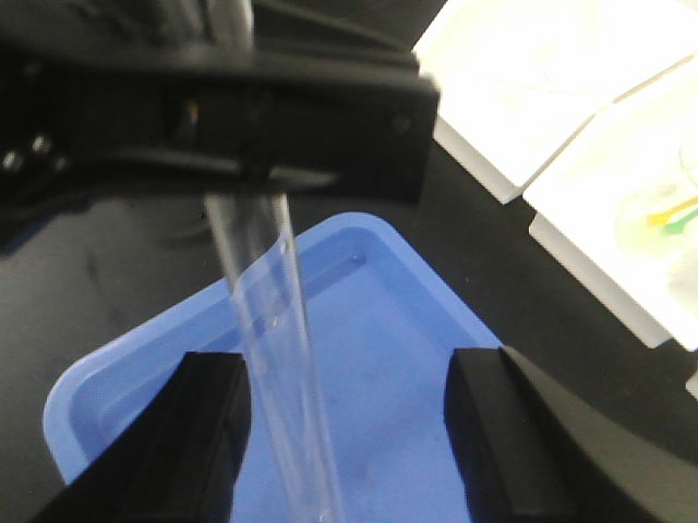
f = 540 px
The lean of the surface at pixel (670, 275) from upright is 36°.
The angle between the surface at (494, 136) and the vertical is 79°.
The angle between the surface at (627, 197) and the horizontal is 32°.
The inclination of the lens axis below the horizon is 57°.
